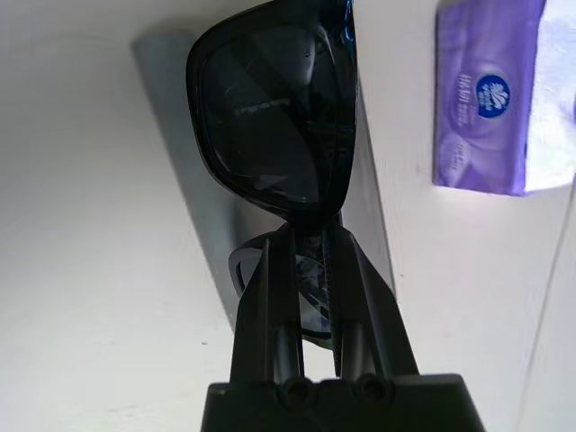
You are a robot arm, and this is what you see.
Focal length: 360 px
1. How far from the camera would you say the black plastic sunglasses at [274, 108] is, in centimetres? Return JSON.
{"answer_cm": 11.8}
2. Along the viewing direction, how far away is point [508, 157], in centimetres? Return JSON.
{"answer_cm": 20.8}
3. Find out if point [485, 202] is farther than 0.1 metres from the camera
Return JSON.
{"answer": true}
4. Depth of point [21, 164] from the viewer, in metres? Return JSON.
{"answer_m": 0.155}
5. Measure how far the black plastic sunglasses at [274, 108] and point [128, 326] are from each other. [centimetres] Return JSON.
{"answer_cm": 14.2}
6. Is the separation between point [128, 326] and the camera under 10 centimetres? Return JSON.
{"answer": false}
